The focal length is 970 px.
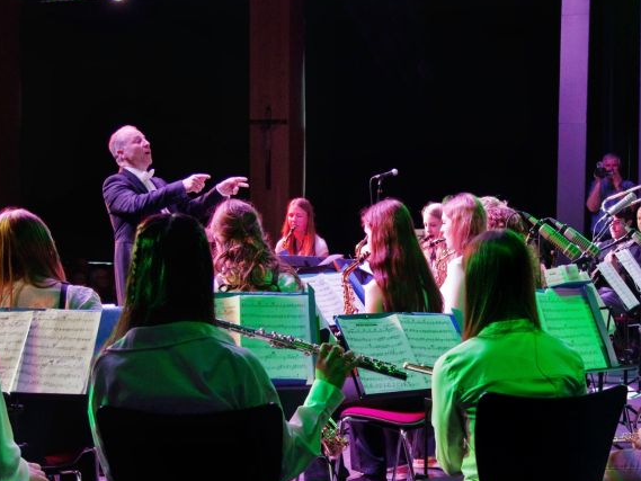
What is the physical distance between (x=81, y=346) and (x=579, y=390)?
1.52 m

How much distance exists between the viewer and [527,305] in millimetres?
2436

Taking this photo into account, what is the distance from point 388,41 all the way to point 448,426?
8.75 metres

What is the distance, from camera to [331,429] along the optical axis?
3.54 m

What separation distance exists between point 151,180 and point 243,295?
2.86 meters

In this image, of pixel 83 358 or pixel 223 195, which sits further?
pixel 223 195

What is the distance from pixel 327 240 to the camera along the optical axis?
1092 cm

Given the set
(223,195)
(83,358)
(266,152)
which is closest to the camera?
(83,358)

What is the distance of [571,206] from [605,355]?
12.9 ft

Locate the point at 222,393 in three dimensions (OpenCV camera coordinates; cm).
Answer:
(-21, 32, 205)

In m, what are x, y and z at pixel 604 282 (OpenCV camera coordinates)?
(2.40, 0.35, 8.11)

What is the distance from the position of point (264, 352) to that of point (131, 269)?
3.28ft

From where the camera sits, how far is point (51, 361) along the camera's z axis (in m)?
3.01

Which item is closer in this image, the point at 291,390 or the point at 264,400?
the point at 264,400

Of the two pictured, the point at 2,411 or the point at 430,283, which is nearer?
the point at 2,411

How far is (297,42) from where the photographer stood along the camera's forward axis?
33.8ft

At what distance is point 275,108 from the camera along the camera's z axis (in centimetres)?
1016

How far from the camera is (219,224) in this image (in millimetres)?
3821

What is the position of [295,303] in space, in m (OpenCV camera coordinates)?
(-0.08, 0.21, 3.21)

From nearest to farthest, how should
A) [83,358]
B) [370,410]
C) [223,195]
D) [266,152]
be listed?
1. [83,358]
2. [370,410]
3. [223,195]
4. [266,152]

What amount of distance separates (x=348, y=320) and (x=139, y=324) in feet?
3.78

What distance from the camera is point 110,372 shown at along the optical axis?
2.06 meters

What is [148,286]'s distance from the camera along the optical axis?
2.13m
